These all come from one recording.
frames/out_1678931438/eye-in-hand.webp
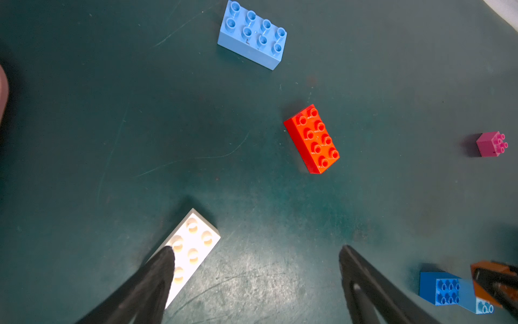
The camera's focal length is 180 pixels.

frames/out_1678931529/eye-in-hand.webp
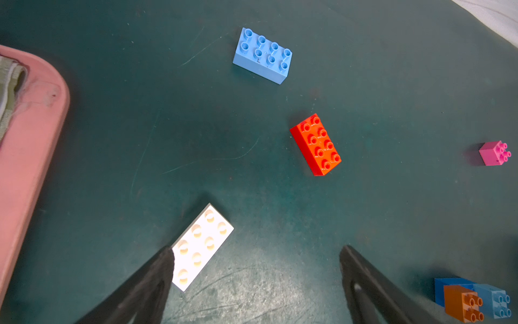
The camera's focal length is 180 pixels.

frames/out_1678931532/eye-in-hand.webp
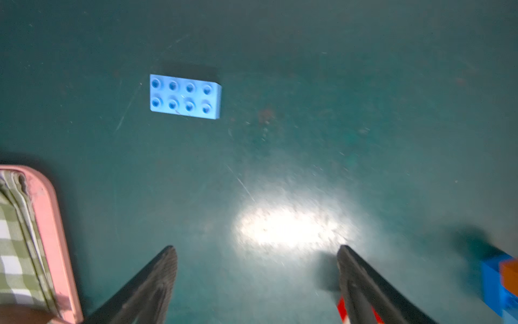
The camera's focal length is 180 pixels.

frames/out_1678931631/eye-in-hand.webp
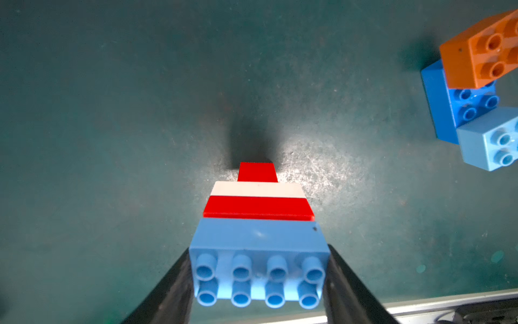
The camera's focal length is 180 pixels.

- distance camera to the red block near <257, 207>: 9 centimetres
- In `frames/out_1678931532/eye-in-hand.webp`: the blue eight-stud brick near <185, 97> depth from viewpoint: 17 centimetres
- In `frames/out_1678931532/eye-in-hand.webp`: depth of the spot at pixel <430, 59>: 18 centimetres
